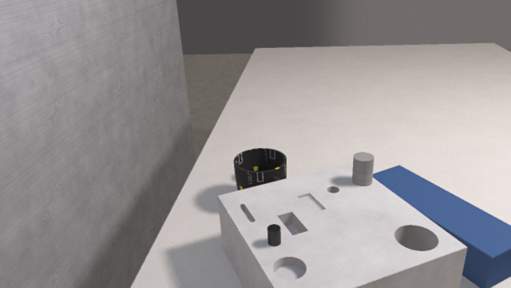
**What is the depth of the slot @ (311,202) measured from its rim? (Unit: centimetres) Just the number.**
0.3

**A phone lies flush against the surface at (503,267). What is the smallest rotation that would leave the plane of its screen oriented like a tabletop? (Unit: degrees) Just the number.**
90

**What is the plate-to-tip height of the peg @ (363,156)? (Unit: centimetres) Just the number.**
3.4

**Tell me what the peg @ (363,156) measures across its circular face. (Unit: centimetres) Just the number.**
2.4

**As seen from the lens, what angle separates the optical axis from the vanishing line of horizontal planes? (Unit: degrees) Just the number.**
25

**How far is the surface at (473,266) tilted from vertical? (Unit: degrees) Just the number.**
0

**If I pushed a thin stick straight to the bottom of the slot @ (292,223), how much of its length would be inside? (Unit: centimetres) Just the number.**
1.7

